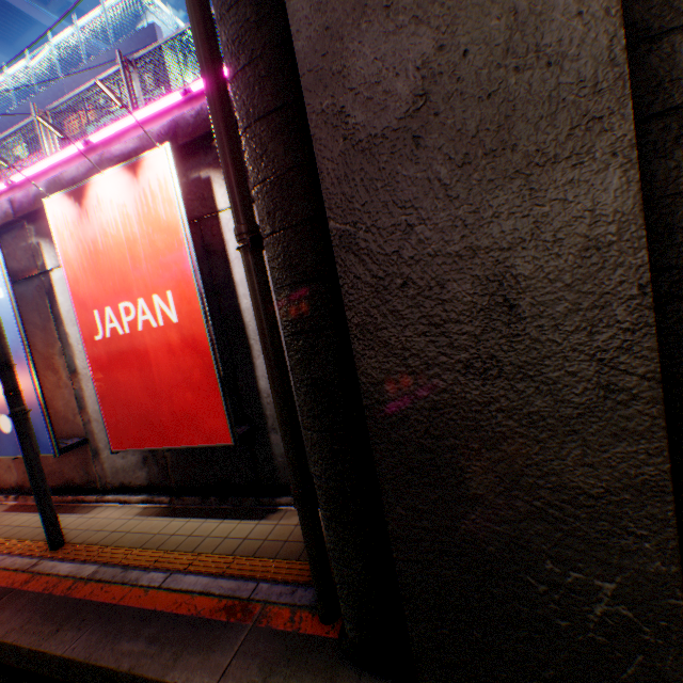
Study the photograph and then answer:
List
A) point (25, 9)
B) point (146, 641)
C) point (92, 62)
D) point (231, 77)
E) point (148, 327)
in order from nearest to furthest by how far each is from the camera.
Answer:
point (231, 77), point (146, 641), point (148, 327), point (92, 62), point (25, 9)

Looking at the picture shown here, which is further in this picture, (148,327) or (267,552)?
(148,327)

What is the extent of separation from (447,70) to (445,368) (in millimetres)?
1549

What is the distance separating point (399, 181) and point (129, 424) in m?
5.96

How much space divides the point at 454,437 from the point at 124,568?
5418 mm

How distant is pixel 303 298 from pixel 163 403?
13.3 ft

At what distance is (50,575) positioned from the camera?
5.05 m

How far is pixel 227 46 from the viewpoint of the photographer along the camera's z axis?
8.36 feet

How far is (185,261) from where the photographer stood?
490 centimetres

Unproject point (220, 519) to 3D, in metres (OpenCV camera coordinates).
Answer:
(-2.00, 2.94, 5.65)

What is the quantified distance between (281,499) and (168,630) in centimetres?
222

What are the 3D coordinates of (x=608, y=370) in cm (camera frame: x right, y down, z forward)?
(134, 15, 171)

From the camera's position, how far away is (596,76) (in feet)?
5.09

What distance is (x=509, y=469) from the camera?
1939mm

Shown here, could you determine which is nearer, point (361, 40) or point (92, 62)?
point (361, 40)

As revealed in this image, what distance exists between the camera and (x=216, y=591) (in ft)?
13.4

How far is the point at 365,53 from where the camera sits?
1843mm

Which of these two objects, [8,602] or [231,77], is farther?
[8,602]

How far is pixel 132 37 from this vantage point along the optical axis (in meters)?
17.7

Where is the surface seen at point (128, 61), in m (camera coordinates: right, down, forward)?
(-3.92, -5.16, 6.29)

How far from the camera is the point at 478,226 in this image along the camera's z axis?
1799mm

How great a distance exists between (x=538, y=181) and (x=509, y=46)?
2.13ft

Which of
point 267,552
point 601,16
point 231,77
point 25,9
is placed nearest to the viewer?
point 601,16
